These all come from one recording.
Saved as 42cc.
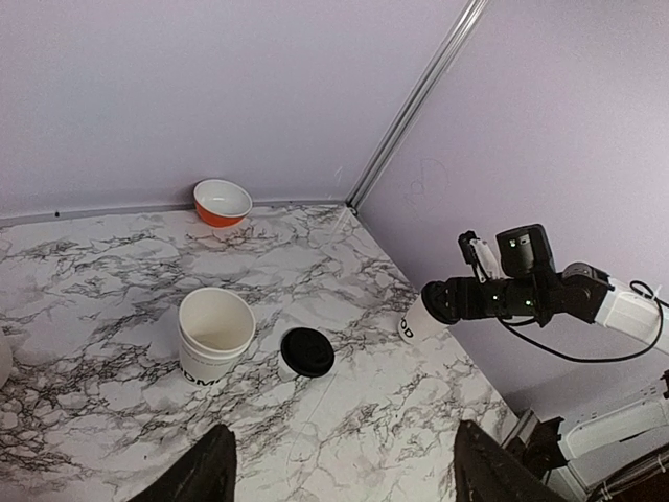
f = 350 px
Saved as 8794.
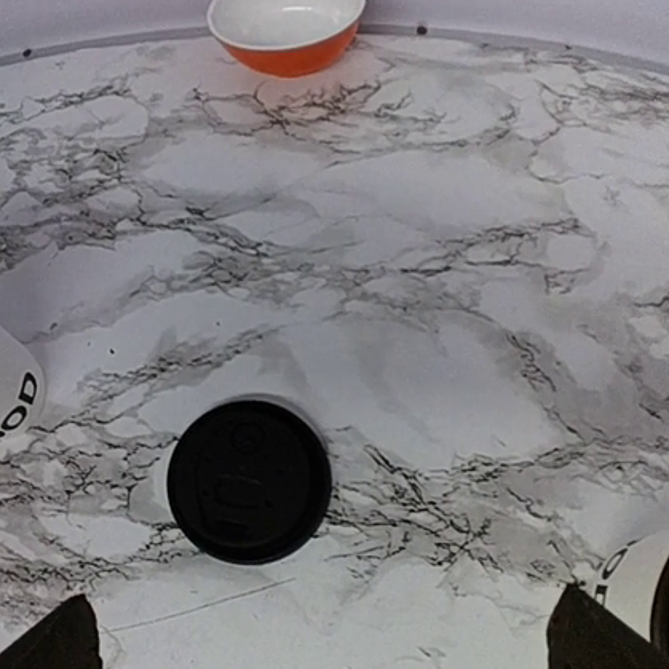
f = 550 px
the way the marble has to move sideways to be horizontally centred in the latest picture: left.
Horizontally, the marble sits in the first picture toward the left.
